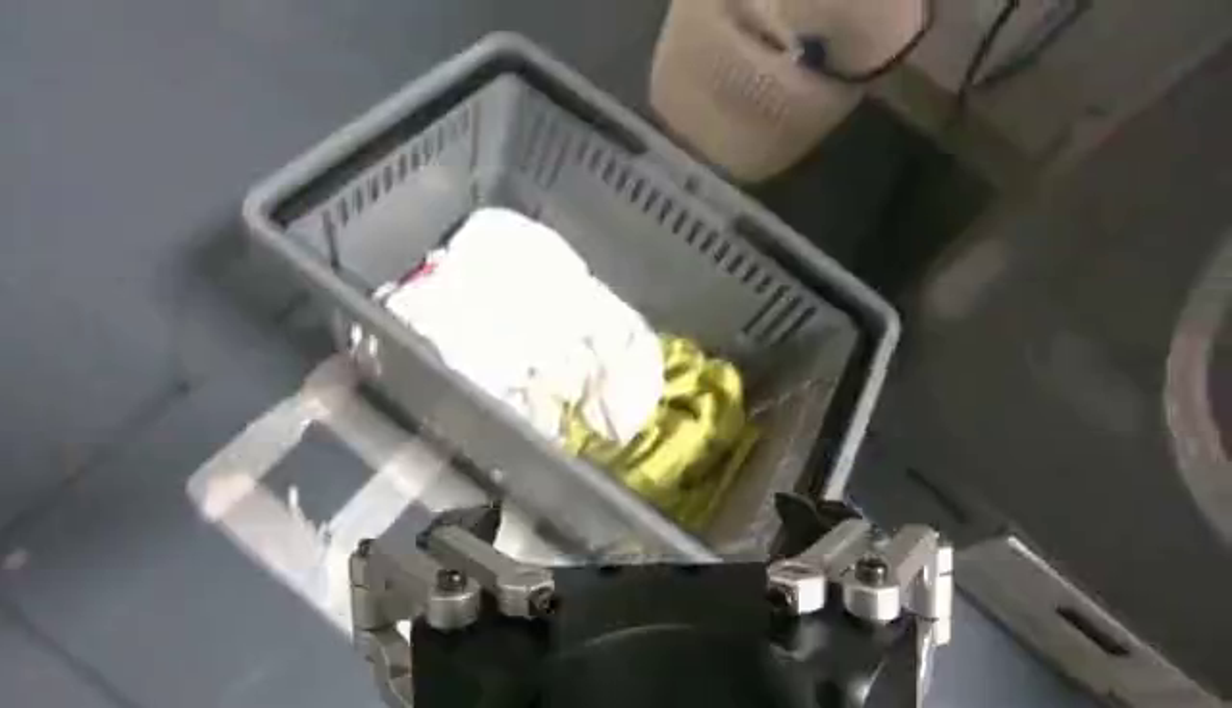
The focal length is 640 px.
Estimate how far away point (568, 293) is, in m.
0.632
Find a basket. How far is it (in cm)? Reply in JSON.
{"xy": [497, 133], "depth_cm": 59.3}
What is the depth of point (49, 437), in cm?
50.4
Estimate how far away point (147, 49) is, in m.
0.713
